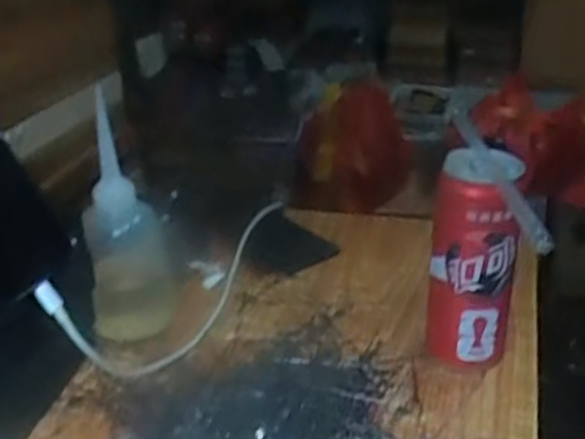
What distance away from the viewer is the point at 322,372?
0.513 meters

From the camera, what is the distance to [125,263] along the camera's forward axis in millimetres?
567

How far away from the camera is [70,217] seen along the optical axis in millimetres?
486

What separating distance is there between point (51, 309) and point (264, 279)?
0.244m

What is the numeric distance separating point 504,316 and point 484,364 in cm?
4.2

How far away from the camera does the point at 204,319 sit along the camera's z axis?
60.7 centimetres

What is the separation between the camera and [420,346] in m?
0.545

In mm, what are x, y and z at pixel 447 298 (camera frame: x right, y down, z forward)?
(109, 56, 517)

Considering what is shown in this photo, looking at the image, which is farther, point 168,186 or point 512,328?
point 168,186

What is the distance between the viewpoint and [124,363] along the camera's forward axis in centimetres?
56.3

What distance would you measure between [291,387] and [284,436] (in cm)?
4.6

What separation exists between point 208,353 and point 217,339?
0.021m

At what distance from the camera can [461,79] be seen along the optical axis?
2774mm

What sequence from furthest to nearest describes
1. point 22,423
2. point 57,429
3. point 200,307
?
point 200,307 → point 57,429 → point 22,423

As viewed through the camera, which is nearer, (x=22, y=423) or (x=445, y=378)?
(x=22, y=423)

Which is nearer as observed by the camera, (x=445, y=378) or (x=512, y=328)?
(x=445, y=378)

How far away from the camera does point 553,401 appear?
1622 millimetres

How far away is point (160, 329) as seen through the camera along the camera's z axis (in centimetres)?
58.3

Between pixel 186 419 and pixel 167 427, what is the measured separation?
0.012 meters

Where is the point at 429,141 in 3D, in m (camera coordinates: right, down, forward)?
(0.424, -0.241, 2.278)

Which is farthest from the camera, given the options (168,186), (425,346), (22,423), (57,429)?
(168,186)

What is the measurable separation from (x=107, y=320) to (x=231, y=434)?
15.8 cm

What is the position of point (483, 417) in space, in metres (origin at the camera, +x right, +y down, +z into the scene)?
(0.123, 0.128, 0.473)
